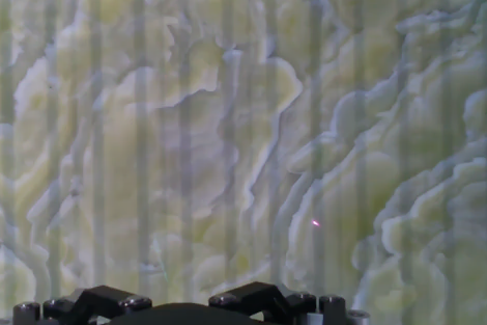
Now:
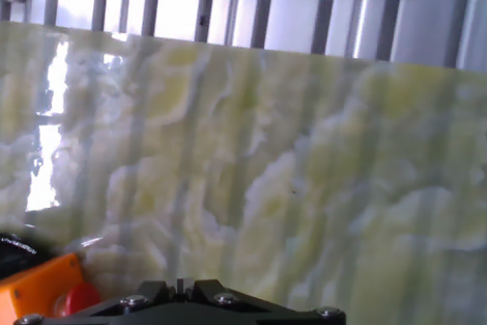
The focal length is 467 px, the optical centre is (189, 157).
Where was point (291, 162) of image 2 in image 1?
[44, 65]
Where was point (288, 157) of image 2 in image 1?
[41, 61]
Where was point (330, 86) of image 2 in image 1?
[62, 6]
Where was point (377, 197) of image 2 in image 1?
[108, 80]
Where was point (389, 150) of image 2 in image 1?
[110, 45]
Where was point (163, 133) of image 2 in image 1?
out of view
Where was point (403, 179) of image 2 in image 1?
[122, 64]
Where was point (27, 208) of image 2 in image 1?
out of view
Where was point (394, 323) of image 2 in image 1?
[134, 167]
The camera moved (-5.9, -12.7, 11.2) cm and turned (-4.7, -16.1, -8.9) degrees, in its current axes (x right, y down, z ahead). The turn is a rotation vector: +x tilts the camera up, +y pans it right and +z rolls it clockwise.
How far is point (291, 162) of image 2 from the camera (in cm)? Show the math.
Match in image 1: (44, 65)
Lens distortion: small
Corrected for the turn = (44, 65) rotated by (4.7, 16.1, 8.9) degrees = (196, 18)
Disparity in y = 18 - 162 = -144 px
Pixels from centre = 18 - 157 = -139 px
Depth = (focal length × move down - pixels from centre × move ahead) / disparity = (467 × (-12.7) - (-139) × 11.2) / (-144) = (-5930.9 - (-1556.8)) / (-144) = -4374.1 / (-144) = 30.4 cm
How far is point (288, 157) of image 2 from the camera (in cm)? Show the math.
Match in image 1: (41, 61)
Lens distortion: small
Corrected for the turn = (41, 61) rotated by (4.7, 16.1, 8.9) degrees = (194, 14)
Disparity in y = 14 - 157 = -143 px
Pixels from centre = 14 - 157 = -143 px
Depth = (focal length × move down - pixels from centre × move ahead) / disparity = (467 × (-12.7) - (-143) × 11.2) / (-143) = (-5930.9 - (-1601.6)) / (-143) = -4329.3 / (-143) = 30.3 cm
